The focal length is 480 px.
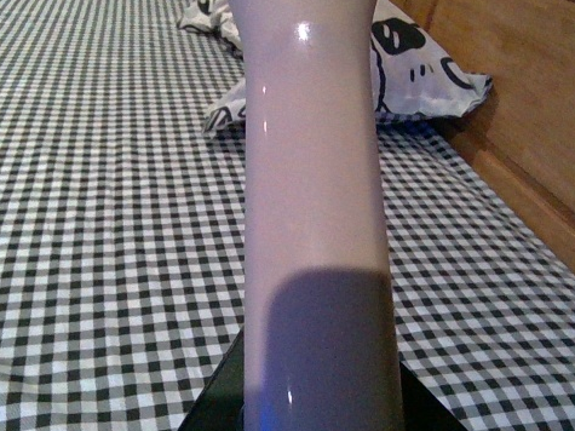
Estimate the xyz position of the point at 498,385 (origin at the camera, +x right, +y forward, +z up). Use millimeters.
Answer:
(181, 419, -147)

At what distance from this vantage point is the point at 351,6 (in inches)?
3.67

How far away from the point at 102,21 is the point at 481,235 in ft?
3.115

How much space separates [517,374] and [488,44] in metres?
0.492

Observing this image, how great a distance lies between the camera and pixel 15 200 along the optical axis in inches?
21.30

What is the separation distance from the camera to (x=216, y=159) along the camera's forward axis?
2.219ft

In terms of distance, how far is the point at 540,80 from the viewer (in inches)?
25.04

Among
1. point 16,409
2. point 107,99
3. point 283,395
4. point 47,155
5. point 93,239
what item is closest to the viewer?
point 283,395

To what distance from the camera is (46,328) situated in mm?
406

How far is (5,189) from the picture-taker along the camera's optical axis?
55.5cm

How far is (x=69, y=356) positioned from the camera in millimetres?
387

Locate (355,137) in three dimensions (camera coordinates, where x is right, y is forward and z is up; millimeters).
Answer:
(12, 84, 13)

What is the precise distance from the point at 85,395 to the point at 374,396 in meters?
0.355

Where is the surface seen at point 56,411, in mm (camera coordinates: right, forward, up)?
(-172, 343, -146)

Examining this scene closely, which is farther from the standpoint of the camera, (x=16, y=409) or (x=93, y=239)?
(x=93, y=239)

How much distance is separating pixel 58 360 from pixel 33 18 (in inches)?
37.34

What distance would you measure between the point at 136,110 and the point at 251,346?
0.752 meters

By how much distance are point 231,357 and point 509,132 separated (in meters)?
0.696

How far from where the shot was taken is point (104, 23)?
1089 mm

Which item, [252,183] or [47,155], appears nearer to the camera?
[252,183]

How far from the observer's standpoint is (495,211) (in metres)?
0.662

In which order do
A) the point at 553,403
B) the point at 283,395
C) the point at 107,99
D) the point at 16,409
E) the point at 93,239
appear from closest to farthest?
the point at 283,395 → the point at 16,409 → the point at 553,403 → the point at 93,239 → the point at 107,99

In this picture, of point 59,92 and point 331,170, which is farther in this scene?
point 59,92
